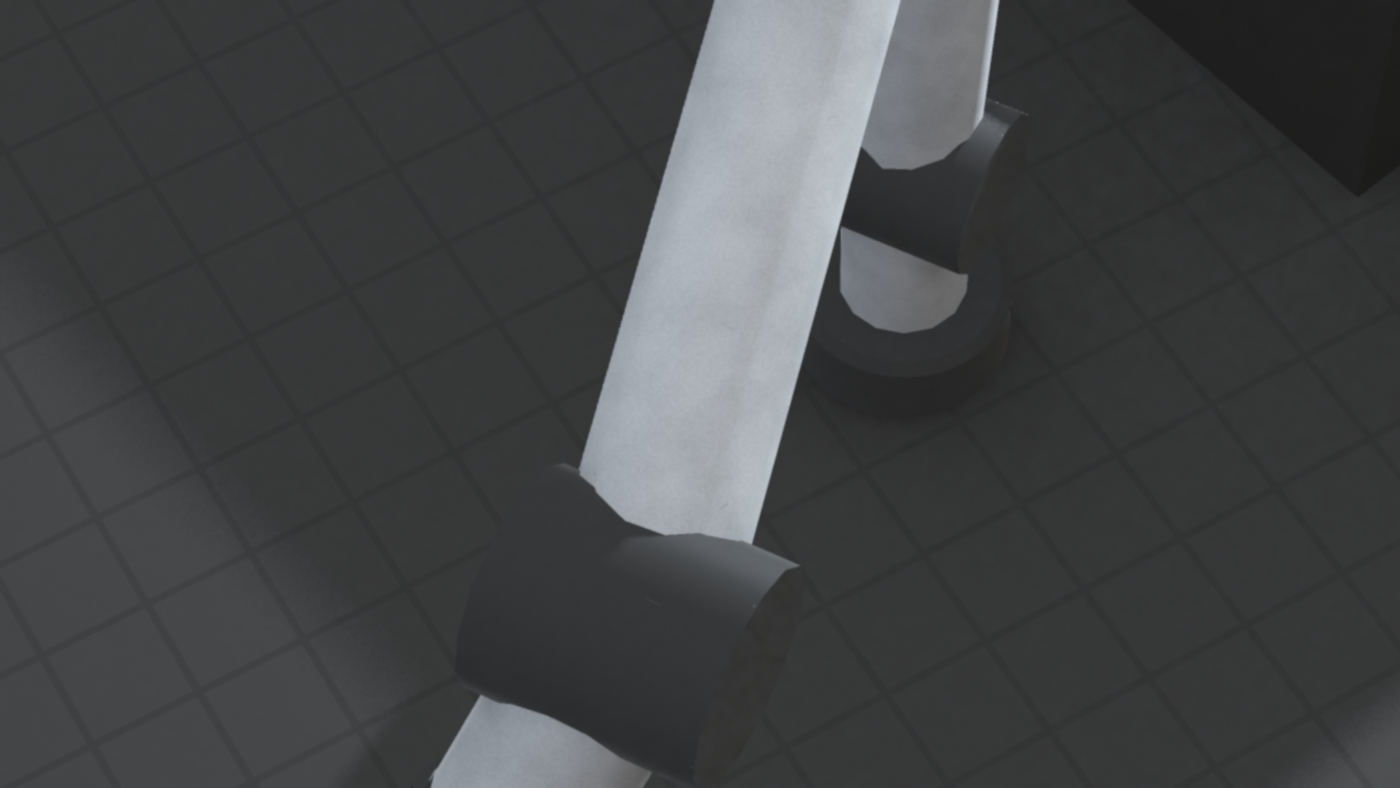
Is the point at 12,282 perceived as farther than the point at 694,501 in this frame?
Yes

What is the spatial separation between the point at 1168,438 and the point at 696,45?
0.821ft

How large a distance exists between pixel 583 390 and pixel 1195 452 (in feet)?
0.74

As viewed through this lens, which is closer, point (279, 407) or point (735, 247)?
point (735, 247)

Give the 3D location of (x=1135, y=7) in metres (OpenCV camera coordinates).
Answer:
(0.170, -0.151, 1.595)

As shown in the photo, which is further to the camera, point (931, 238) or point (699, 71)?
point (931, 238)

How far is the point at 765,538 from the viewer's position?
146.8 centimetres

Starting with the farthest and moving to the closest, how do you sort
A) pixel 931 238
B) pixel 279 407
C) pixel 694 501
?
pixel 279 407
pixel 931 238
pixel 694 501

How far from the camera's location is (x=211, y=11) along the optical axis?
160.0cm

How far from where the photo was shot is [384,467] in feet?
4.88

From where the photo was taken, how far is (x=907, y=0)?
1.33 m

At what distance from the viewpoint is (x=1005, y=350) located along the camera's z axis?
1.50 meters

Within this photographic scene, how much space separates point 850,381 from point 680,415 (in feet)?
1.58

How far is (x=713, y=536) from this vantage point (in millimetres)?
997

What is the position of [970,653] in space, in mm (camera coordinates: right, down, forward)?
(96, 92, 1441)

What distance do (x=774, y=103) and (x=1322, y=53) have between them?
0.53m

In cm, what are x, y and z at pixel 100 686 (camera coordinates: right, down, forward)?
(-21.1, 10.3, 143.9)

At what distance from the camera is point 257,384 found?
150.6 cm

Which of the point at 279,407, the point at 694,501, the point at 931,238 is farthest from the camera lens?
the point at 279,407

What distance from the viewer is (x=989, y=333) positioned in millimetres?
1475

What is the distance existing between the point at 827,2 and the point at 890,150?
1.158 ft

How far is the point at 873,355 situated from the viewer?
4.816 ft

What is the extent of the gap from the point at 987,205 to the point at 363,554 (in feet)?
0.85
